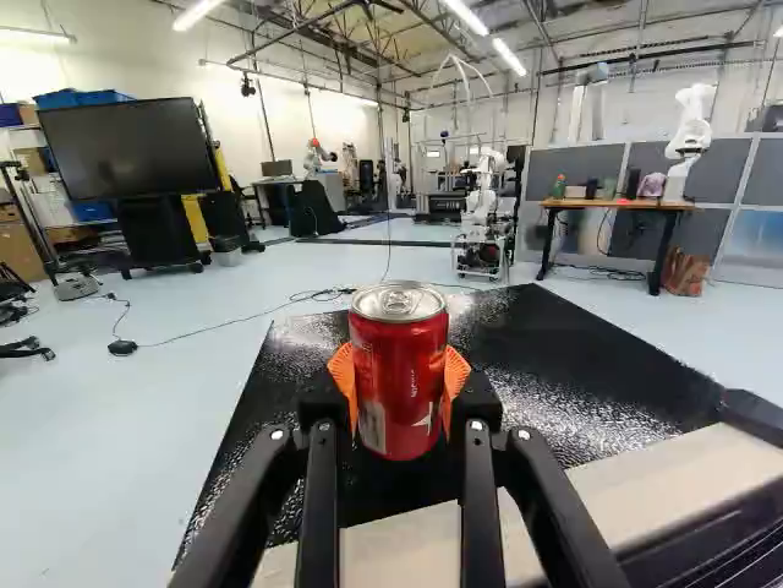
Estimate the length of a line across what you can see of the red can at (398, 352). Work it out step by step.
Physical size ≈ 12.2 cm
Edge pixels: (398, 282), (398, 459)
Size in pixels = 459 - 282 = 177 px
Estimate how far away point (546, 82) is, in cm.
672.2
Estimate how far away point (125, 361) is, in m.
1.807
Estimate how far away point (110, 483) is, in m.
1.036
